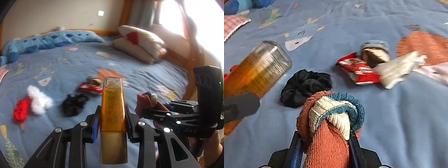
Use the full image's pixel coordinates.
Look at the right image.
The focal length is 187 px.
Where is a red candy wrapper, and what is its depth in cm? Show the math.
Location: (358, 68)
Edges: (350, 79), (366, 63)
Span in the image = √((366 − 350)² + (79 − 63)²) = 23 px
Real span ≈ 3.6 cm
Distance from the camera = focal length × real span / span in the image = 187 × 3.6 / 23 = 29.3 cm
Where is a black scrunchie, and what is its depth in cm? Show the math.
Location: (306, 87)
Edges: (279, 100), (326, 73)
Span in the image = √((326 − 279)² + (100 − 73)²) = 54 px
Real span ≈ 8.9 cm
Distance from the camera = focal length × real span / span in the image = 187 × 8.9 / 54 = 30.8 cm
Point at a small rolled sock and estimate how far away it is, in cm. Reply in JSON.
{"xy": [372, 51], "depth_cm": 30.3}
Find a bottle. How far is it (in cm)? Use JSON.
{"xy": [254, 75], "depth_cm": 13.9}
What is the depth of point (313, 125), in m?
0.099
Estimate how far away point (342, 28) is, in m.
0.484
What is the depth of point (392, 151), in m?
0.201
